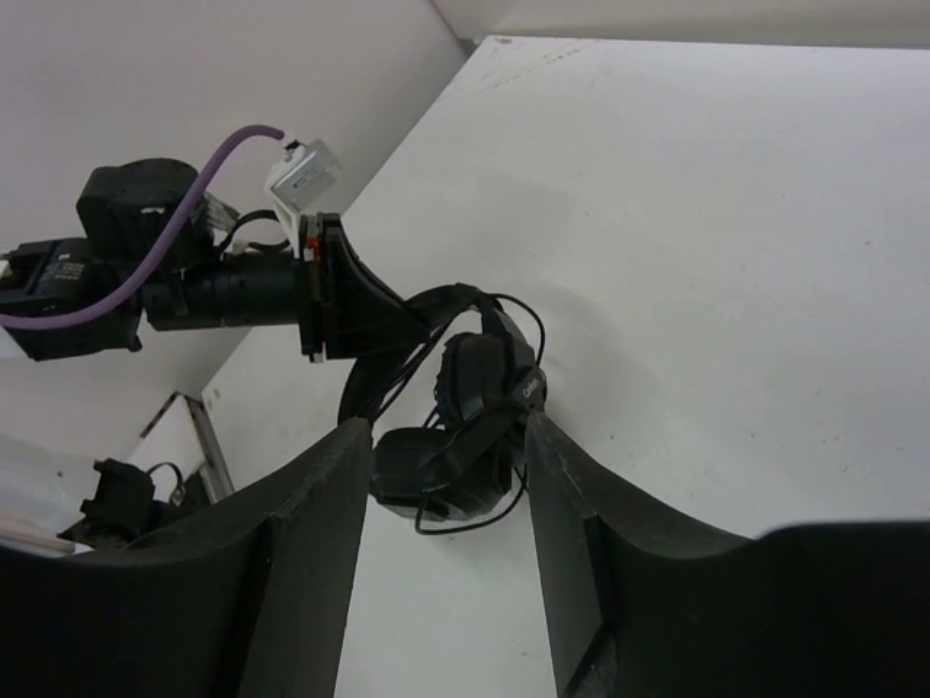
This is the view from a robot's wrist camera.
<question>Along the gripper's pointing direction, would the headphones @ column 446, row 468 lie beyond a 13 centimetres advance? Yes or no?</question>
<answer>no</answer>
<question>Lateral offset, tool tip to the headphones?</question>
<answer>0.6 centimetres left</answer>
